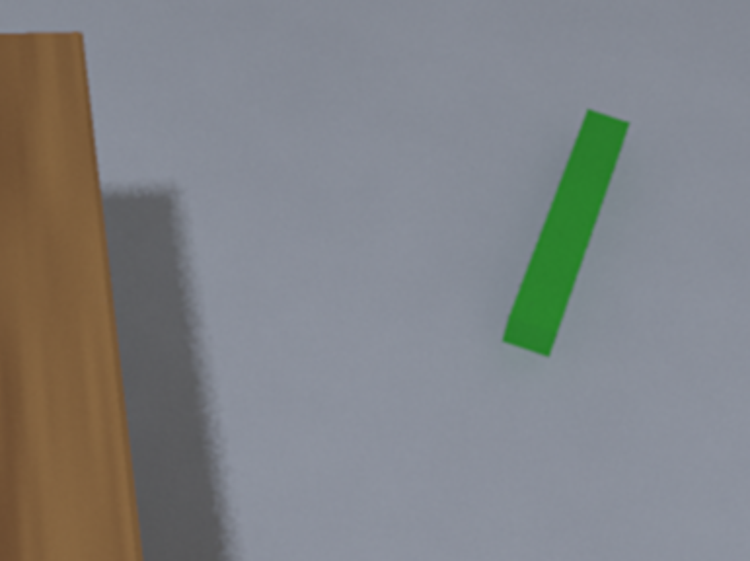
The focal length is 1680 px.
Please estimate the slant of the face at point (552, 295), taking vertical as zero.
90°
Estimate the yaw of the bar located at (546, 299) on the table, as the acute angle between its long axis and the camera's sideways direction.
71°
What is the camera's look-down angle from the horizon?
48°
